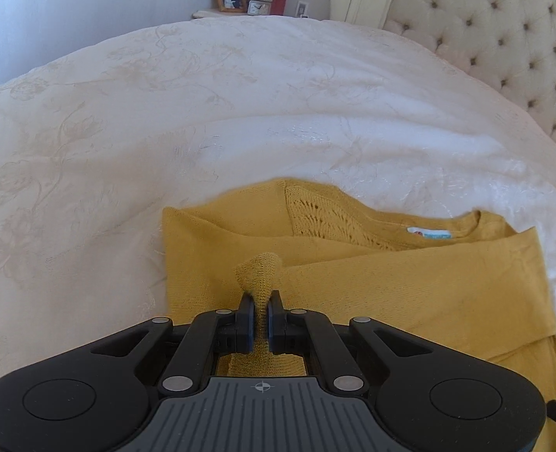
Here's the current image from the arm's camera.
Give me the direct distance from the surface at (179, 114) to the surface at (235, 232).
roughly 6.1 inches
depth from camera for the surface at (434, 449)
roughly 1.4 inches
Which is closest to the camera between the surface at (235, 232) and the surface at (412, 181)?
the surface at (235, 232)
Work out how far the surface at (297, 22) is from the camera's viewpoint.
roughly 23.7 inches
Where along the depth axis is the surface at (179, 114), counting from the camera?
roughly 10.6 inches
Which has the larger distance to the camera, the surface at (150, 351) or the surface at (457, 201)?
the surface at (457, 201)
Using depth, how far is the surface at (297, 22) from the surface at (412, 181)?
roughly 22.3 inches
